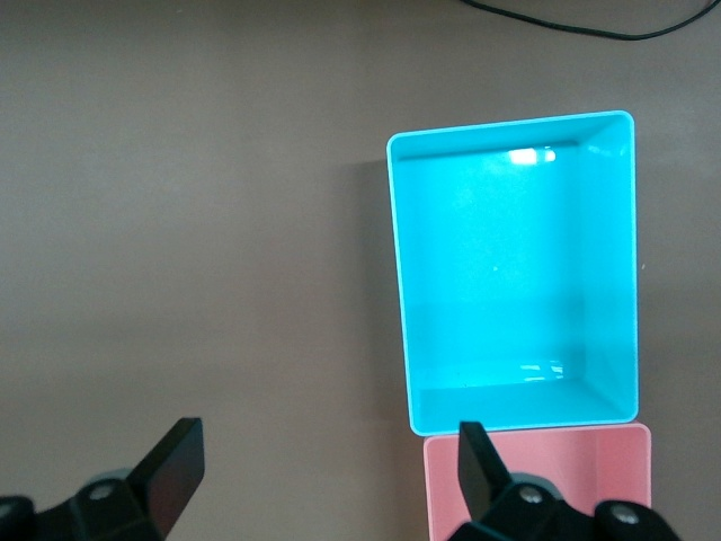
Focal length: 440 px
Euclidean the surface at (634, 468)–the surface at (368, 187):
44.7 centimeters
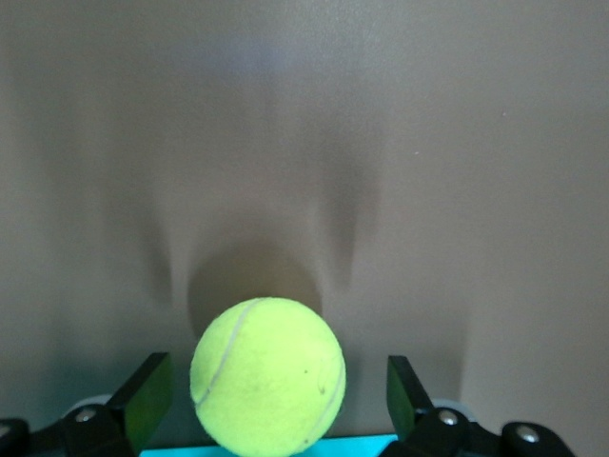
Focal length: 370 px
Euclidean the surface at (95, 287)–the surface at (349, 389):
14.5 centimeters
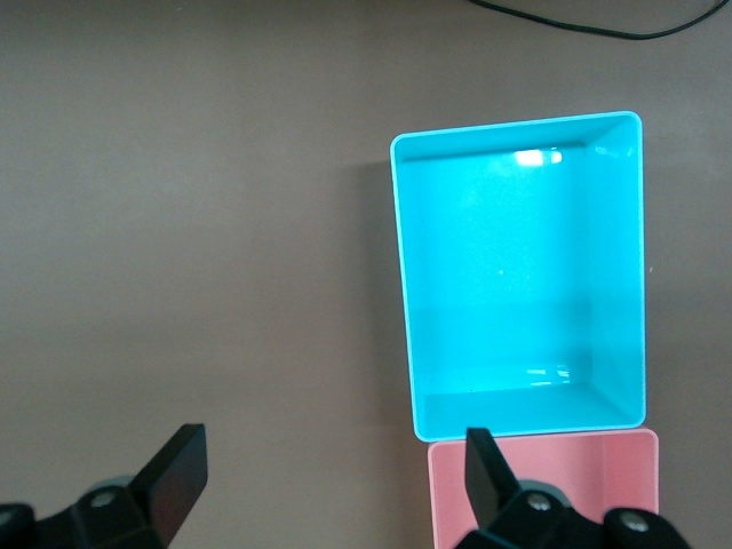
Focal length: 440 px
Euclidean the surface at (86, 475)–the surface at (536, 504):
69.7 centimeters
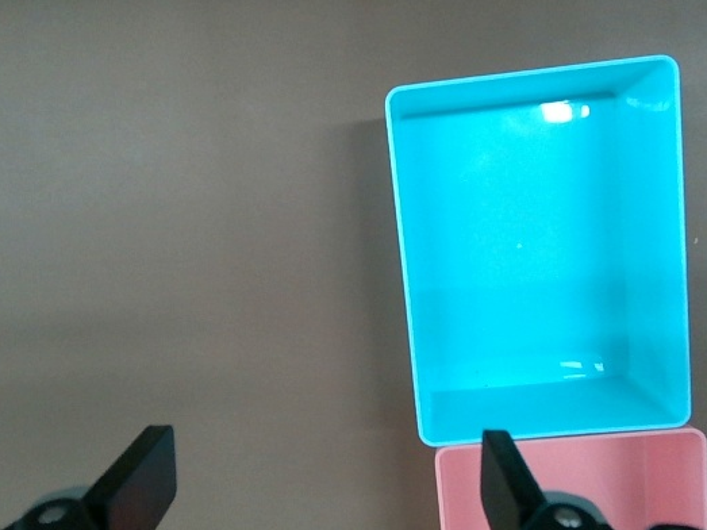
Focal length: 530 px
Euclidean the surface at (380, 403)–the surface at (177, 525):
28.3 centimeters
